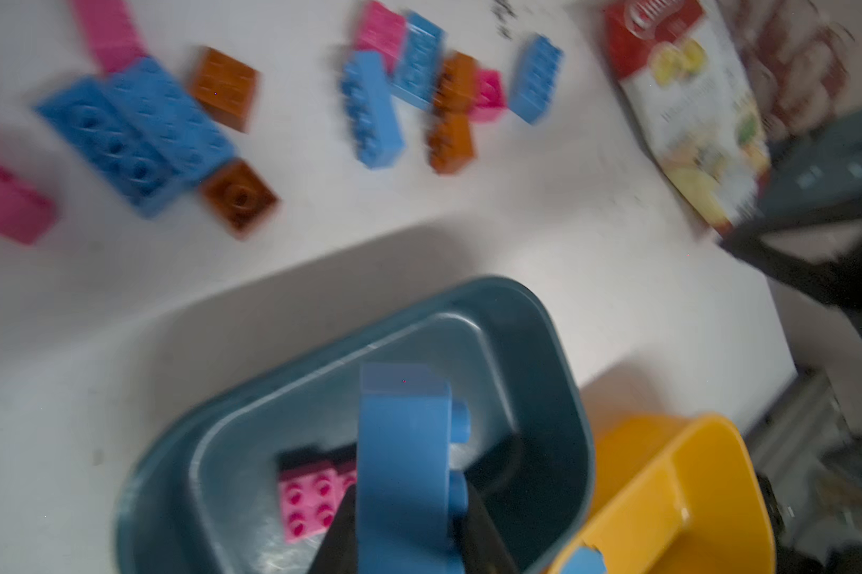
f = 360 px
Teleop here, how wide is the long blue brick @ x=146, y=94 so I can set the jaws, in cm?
~3.2 cm.
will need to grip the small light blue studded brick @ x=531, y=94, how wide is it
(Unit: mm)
~35 mm.
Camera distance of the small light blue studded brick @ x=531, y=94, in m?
~0.304 m.
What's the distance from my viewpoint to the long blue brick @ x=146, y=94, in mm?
~198 mm.
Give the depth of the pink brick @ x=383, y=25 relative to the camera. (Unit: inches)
~10.1 in.
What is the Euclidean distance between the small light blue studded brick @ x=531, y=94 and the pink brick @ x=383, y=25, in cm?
~13.3 cm.
